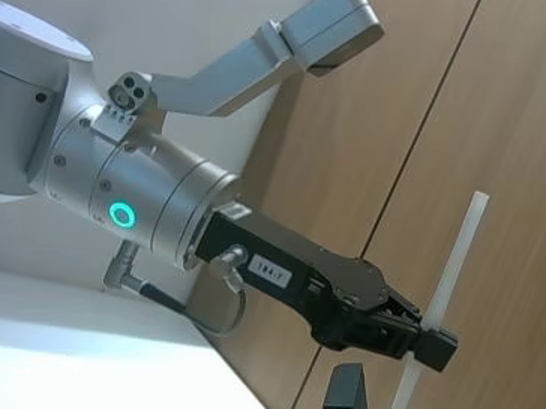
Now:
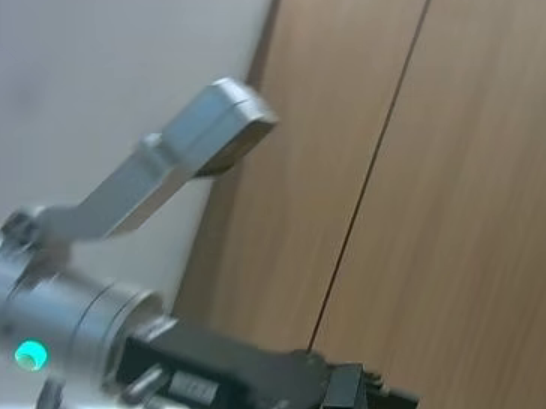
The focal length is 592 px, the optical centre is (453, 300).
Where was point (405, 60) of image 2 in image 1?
[465, 25]
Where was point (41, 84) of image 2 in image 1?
[106, 14]
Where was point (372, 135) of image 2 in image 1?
[425, 96]
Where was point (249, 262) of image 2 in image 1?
[288, 212]
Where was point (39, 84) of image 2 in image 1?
[104, 14]
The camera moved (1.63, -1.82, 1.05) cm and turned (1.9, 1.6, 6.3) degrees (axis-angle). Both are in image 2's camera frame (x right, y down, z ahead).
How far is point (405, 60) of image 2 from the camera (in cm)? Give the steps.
In image 1: (465, 25)
Lens distortion: small
Corrected for the turn = (465, 25) rotated by (-1.9, -1.6, -6.3) degrees = (420, 50)
Disparity in x = 420 - 405 = 15 px
Pixels from centre = 420 - 453 = -33 px
Depth = (focal length * move right - pixels from centre * move ahead) / disparity = (592 * 1.63 - (-33) * 1.05) / 15 = (964.96 - (-34.65)) / 15 = 999.61 / 15 = 66.6 cm
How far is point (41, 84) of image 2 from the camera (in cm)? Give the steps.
In image 1: (106, 14)
Lens distortion: too large to triangulate
Depth by eye: about 71.2 cm
